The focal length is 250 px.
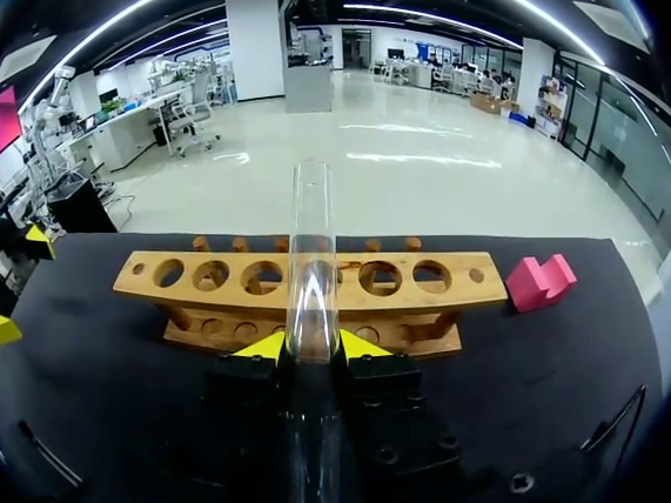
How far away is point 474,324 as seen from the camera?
0.621ft

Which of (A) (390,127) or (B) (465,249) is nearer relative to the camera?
(B) (465,249)

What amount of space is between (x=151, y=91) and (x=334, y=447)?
509.1 cm

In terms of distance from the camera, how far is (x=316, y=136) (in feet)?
8.259

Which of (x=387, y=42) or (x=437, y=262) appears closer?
(x=437, y=262)

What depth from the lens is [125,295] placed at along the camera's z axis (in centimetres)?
11.2

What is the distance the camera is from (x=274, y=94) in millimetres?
3889

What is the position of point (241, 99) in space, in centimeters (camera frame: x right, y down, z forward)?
(-177.6, -294.1, 389.1)

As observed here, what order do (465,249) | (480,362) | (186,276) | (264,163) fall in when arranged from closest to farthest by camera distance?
(186,276)
(480,362)
(465,249)
(264,163)

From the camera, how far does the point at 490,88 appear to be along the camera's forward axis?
14.037 feet

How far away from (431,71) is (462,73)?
0.819 meters

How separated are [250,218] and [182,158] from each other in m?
1.618

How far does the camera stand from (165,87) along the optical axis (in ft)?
8.640

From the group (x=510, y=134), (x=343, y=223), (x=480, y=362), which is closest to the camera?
(x=480, y=362)

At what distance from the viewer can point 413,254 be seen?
0.438ft

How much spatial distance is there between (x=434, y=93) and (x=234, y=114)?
14.818 ft

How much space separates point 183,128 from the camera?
229.3 centimetres

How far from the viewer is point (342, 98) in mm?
3736

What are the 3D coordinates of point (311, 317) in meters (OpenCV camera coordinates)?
(-0.009, 0.027, 0.100)

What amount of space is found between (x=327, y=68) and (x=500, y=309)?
11.908 ft

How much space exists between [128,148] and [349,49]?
5.502 m

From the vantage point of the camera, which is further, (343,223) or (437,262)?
(343,223)

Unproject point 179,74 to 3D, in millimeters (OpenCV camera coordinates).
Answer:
(-2642, -3049, 2813)
